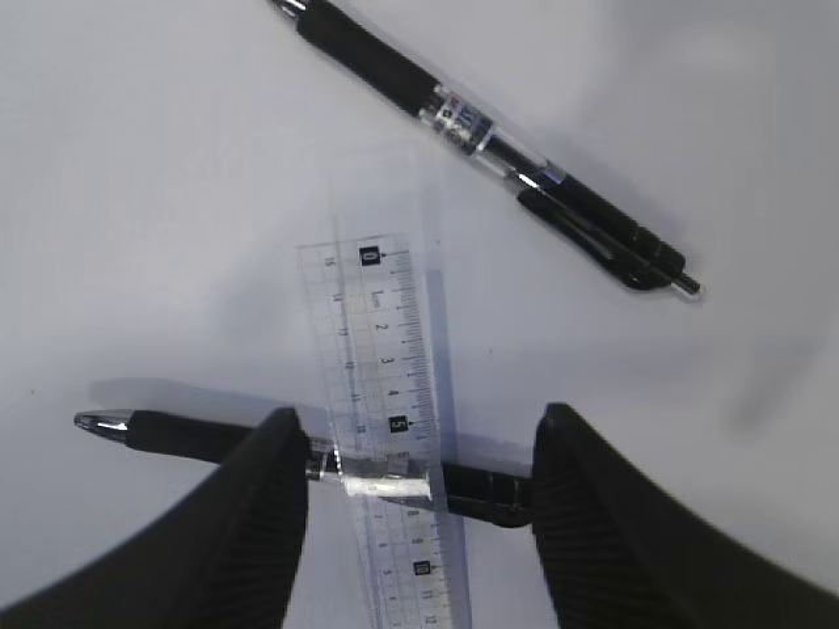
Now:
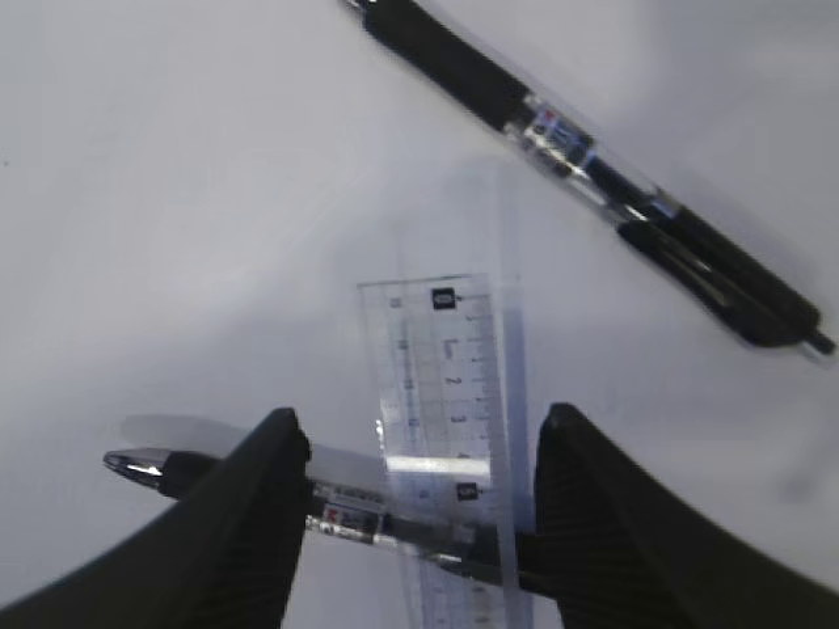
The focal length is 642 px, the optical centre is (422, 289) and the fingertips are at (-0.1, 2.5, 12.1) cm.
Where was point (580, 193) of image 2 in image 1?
[483, 167]
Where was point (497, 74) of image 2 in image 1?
[411, 68]
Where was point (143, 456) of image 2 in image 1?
[111, 415]
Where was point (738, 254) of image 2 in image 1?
[614, 213]
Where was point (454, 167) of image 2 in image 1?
[377, 149]
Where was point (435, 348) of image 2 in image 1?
[364, 299]
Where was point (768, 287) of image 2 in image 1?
[640, 239]
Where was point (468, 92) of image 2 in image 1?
[386, 83]
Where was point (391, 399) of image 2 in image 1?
[328, 345]
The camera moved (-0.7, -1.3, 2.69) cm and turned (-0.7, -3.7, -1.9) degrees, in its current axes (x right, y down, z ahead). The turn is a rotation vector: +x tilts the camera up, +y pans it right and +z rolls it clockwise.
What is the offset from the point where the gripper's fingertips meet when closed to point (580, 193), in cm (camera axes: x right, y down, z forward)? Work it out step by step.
Same point in image 1: (483, 167)
Lens distortion: small
With the camera's turn undone = (483, 167) rotated by (0.7, 3.7, 1.9) degrees = (530, 161)
Parallax in x = 530 - 580 = -50 px
Pixels from centre = 530 - 422 = 108 px
Depth = (focal length × move right - pixels from centre × move ahead) / parallax = (642 × (-0.7) - 108 × 2.69) / (-50) = (-449.4 - 290.52) / (-50) = -739.92 / (-50) = 14.8 cm
Right of the camera = (x - centre x) × depth / focal length = (580 - 422) × 14.8 / 642 = 3.6 cm
Down from the camera = (y - centre y) × depth / focal length = (193 - 289) × 14.8 / 642 = -2.2 cm
Offset = (right, down, depth) - fingertips = (3.6, -2.2, 14.8) - (-0.1, 2.5, 12.1) = (3.7, -4.7, 2.7) cm
If I closed now, would that point be between the fingertips? no
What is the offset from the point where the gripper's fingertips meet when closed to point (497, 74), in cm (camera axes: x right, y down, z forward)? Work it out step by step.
Same point in image 1: (411, 68)
Lens distortion: small
With the camera's turn undone = (411, 68) rotated by (0.7, 3.7, 1.9) degrees = (460, 59)
Parallax in x = 460 - 497 = -37 px
Pixels from centre = 460 - 422 = 38 px
Depth = (focal length × move right - pixels from centre × move ahead) / parallax = (642 × (-0.7) - 38 × 2.69) / (-37) = (-449.4 - 102.22) / (-37) = -551.62 / (-37) = 14.9 cm
Right of the camera = (x - centre x) × depth / focal length = (497 - 422) × 14.9 / 642 = 1.7 cm
Down from the camera = (y - centre y) × depth / focal length = (74 - 289) × 14.9 / 642 = -5.0 cm
Offset = (right, down, depth) - fingertips = (1.7, -5.0, 14.9) - (-0.1, 2.5, 12.1) = (1.8, -7.5, 2.8) cm
If I closed now, would that point be between the fingertips? no
